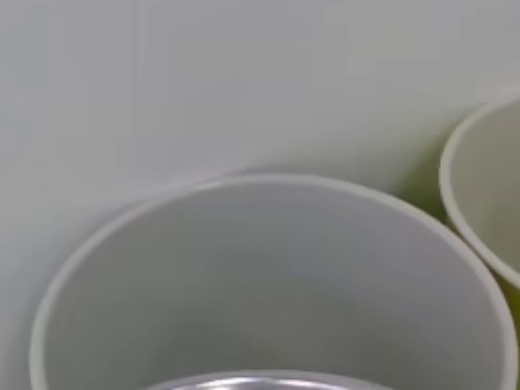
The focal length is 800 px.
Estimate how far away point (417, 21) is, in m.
0.402
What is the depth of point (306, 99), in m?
0.405
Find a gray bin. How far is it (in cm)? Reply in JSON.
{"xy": [280, 295], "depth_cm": 45.2}
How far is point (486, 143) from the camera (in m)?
0.446
